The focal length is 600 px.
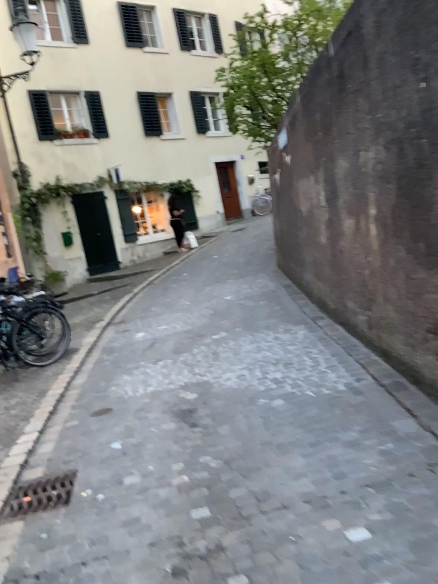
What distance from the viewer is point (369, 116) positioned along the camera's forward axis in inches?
175

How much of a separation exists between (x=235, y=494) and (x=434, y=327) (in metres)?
1.52

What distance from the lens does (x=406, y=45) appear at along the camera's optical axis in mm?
3520

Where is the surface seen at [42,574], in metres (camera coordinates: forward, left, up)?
(2.66, 0.78, -1.24)

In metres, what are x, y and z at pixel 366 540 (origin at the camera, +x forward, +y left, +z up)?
(2.43, -0.59, -0.99)

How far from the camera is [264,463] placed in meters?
3.31

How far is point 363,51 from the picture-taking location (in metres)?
4.44

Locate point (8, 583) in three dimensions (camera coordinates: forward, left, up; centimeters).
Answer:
(264, 92, -127)

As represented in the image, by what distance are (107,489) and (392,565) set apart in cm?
170

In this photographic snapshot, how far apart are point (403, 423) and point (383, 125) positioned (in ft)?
6.53

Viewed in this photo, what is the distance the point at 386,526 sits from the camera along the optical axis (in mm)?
2502

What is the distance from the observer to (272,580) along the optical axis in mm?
2319

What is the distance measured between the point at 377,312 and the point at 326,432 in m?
1.44

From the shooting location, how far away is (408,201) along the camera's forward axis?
12.4 feet

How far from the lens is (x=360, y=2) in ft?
14.6

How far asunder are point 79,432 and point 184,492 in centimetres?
150

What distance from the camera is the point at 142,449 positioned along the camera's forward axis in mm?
3852
